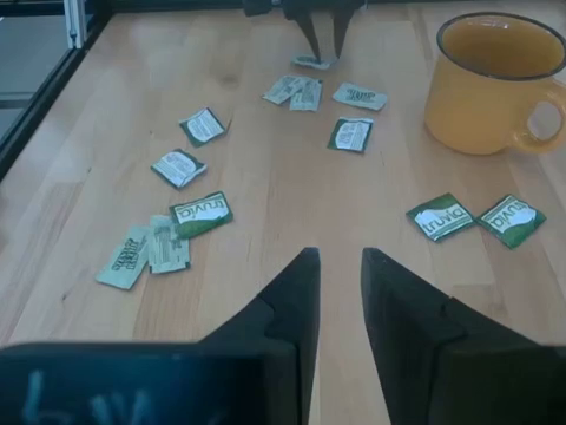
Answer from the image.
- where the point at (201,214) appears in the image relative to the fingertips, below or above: above
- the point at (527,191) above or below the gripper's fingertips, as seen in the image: above
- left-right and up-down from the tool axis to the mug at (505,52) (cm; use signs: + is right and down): 19.1, -7.2
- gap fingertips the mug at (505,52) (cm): 37.1
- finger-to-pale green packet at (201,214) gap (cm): 25.9
